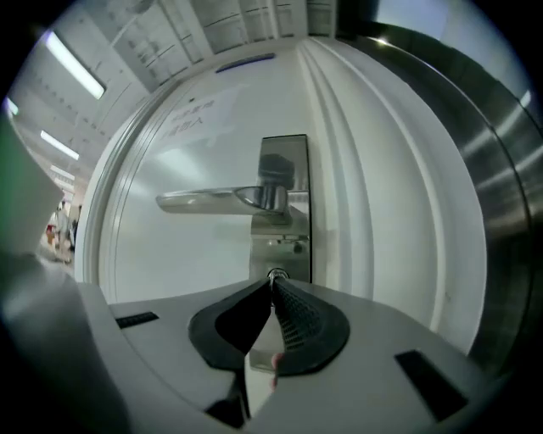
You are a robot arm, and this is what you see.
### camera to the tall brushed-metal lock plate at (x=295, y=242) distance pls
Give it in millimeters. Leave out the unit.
131

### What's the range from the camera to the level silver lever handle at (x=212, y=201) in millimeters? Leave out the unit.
95

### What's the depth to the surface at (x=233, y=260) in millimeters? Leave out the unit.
148

